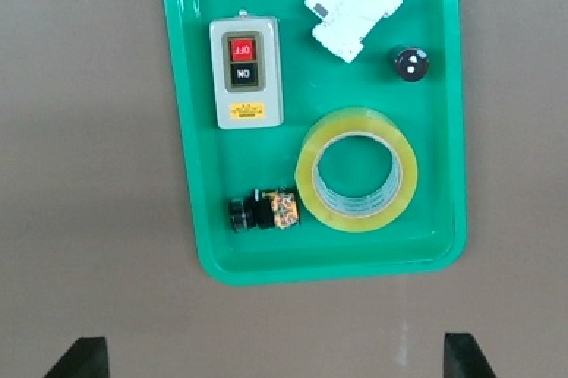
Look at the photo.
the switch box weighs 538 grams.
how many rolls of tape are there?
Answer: just one
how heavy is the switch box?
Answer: the switch box weighs 538 grams.
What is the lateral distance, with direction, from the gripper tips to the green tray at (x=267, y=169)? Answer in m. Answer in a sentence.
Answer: The side offset from the fingertips to the green tray at (x=267, y=169) works out to 0.038 m to the left.
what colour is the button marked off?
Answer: red
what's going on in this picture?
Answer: a green tray on a brownish-grey surface holds a roll of tape, an on/off switch box and a few small parts.
